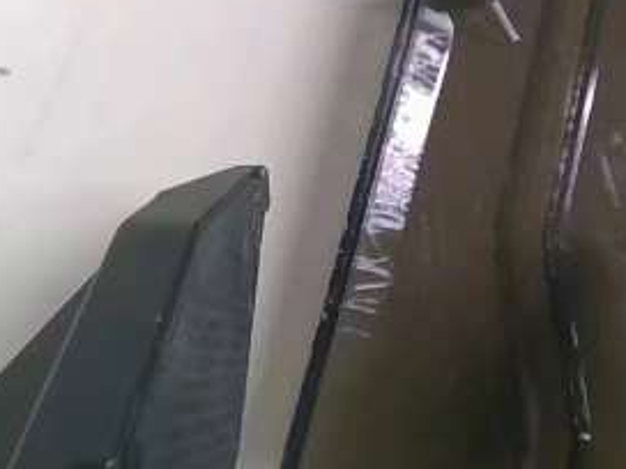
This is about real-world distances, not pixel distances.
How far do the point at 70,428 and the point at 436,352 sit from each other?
0.192ft

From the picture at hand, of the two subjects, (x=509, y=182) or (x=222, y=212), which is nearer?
(x=222, y=212)

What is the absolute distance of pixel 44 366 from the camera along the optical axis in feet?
0.233

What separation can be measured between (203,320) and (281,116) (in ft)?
0.176

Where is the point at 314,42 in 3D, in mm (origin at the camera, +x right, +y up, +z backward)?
(0, 28, -129)

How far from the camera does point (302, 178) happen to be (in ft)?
0.411

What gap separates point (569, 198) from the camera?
11.9 centimetres

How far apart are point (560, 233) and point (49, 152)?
0.237ft

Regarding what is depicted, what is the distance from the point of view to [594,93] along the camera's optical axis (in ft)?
0.399

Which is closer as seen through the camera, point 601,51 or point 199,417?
point 199,417

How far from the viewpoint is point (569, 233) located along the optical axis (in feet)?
0.386

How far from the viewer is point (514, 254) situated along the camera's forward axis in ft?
0.382

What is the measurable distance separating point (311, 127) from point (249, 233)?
29 millimetres

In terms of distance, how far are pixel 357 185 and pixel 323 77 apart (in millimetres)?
18

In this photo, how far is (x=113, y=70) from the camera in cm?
13.3

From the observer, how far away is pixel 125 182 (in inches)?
5.14

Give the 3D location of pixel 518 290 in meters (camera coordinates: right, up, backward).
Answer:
(0.026, -0.007, -0.115)

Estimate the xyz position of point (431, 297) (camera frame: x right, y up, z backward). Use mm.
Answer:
(15, -8, -117)

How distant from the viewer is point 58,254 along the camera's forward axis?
5.12 inches

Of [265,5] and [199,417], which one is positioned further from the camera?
[265,5]
